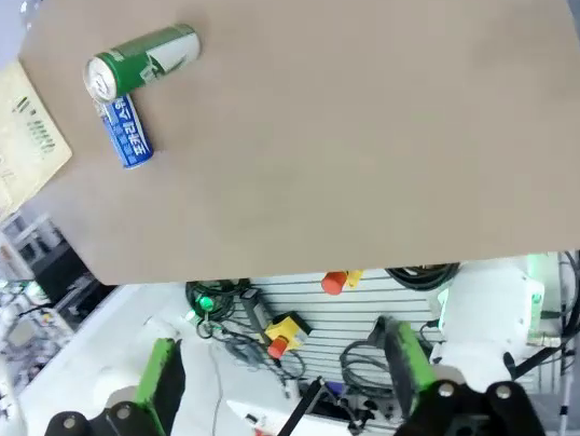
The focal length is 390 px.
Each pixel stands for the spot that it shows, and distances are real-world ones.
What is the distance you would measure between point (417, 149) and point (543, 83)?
145 mm

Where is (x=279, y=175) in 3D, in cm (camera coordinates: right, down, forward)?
(-1.3, -5.4, 48.1)

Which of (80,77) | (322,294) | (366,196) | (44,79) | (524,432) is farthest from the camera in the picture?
(322,294)

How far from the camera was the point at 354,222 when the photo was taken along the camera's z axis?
0.469 m

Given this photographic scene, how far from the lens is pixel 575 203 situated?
0.311m

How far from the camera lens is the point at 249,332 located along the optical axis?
1.019m

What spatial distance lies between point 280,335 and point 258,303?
9.5 cm

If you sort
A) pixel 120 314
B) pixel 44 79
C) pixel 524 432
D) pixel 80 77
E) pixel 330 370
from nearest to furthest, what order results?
1. pixel 524 432
2. pixel 80 77
3. pixel 44 79
4. pixel 330 370
5. pixel 120 314

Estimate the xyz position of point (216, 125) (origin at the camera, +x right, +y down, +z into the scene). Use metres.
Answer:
(-0.095, -0.119, 0.479)

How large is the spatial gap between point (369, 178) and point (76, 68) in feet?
1.663

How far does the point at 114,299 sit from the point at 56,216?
1.209 metres

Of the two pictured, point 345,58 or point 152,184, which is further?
point 152,184

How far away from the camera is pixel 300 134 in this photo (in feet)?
1.409

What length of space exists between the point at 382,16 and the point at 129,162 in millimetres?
404

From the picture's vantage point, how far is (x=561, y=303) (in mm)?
510

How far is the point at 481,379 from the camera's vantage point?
39.9 centimetres

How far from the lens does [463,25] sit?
0.277 m

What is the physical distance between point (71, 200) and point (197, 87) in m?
0.572

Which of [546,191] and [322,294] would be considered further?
[322,294]

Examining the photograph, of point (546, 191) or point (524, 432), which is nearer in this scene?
point (524, 432)

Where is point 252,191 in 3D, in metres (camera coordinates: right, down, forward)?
(-0.051, -0.036, 0.520)

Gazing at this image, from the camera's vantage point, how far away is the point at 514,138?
31.2cm

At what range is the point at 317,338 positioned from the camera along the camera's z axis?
92.3 cm
